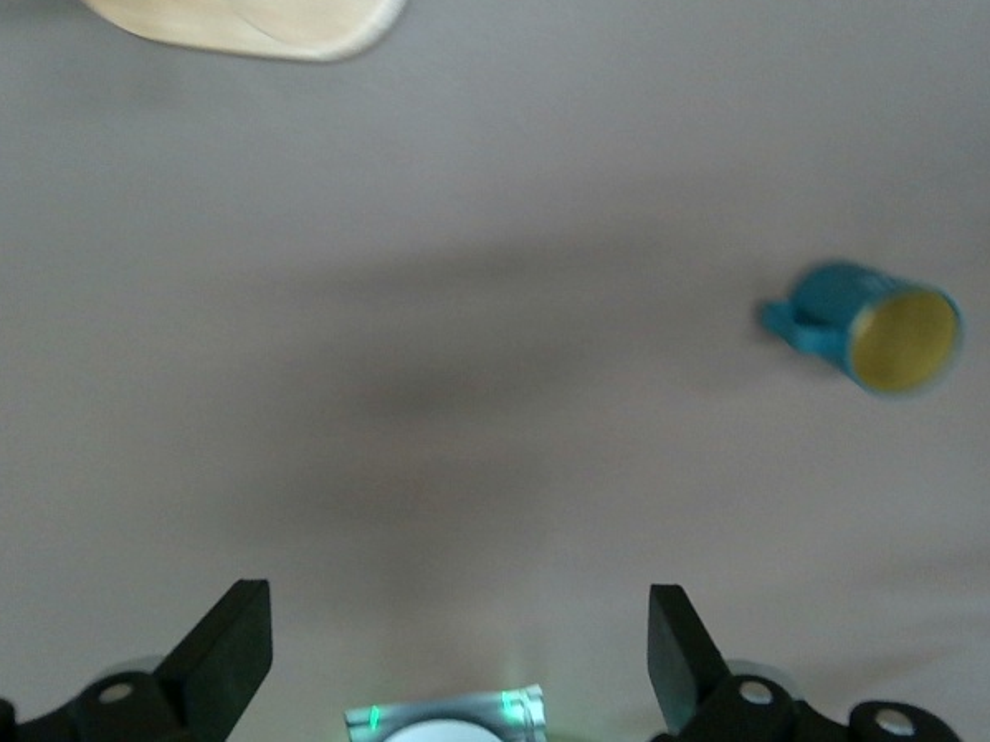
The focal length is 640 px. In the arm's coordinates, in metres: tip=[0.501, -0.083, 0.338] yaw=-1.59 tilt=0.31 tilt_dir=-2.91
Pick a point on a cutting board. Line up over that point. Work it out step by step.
Cutting board: pixel (316, 5)
Going straight down, the gripper lands at: (450, 264)
Gap right in the picture ≈ -0.077 m
Gap up in the picture ≈ 0.174 m
Picture right, in the arm's axes = (cos(yaw), sin(yaw)) = (cos(-1.59), sin(-1.59)) = (-0.019, -1.000)
Picture up, in the arm's axes = (-sin(yaw), cos(yaw)) = (1.000, -0.019)
Move = gap right * picture right + gap up * picture up = -0.077 * (-0.019, -1.000) + 0.174 * (1.000, -0.019) = (0.175, 0.074) m
Target = tip + move = (0.501, -0.083) + (0.175, 0.074) = (0.676, -0.009) m
Length of the move = sqrt(0.175^2 + 0.074^2) = 0.190 m
Lined up to begin with (within 0.02 m)? 0.190 >= 0.02, so no
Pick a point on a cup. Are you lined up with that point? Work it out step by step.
Cup: pixel (888, 354)
Going straight down, the gripper lands at: (450, 264)
Gap right in the picture ≈ 0.306 m
Gap up in the picture ≈ -0.056 m
Picture right, in the arm's axes = (cos(yaw), sin(yaw)) = (cos(-1.59), sin(-1.59)) = (-0.019, -1.000)
Picture up, in the arm's axes = (-sin(yaw), cos(yaw)) = (1.000, -0.019)
Move = gap right * picture right + gap up * picture up = 0.306 * (-0.019, -1.000) + (-0.056) * (1.000, -0.019) = (-0.062, -0.305) m
Target = tip + move = (0.501, -0.083) + (-0.062, -0.305) = (0.439, -0.388) m
Length of the move = sqrt((-0.062)^2 + (-0.305)^2) = 0.311 m
Lined up (within 0.02 m)? 0.311 >= 0.02, so no
